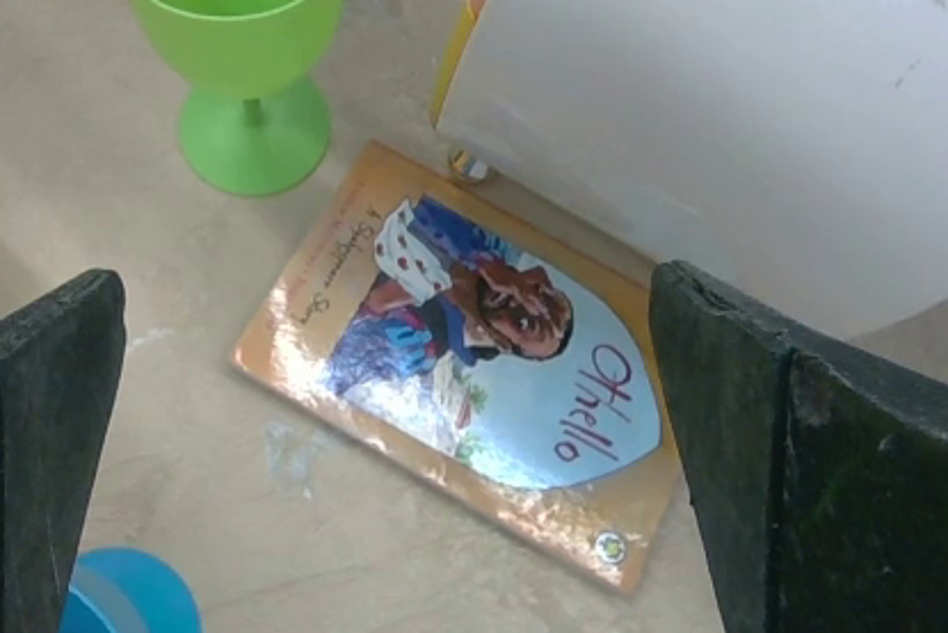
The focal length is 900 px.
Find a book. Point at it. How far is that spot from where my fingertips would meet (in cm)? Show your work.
Where the fingertips would meet: pixel (378, 281), depth ≈ 15.0 cm
Book: pixel (428, 323), depth ≈ 41.2 cm
Forward = object depth - fingertip depth = 41.2 - 15.0 = 26.2 cm
Right of the fingertips ≈ 2.1 cm
Down from the fingertips ≈ 4.7 cm
Straight-line distance = √(forward² + right² + down²) = √(26.2² + 2.1² + 4.7²) = 26.7 cm
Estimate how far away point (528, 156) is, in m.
0.33
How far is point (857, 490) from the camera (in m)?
0.08
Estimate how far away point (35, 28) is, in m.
0.46
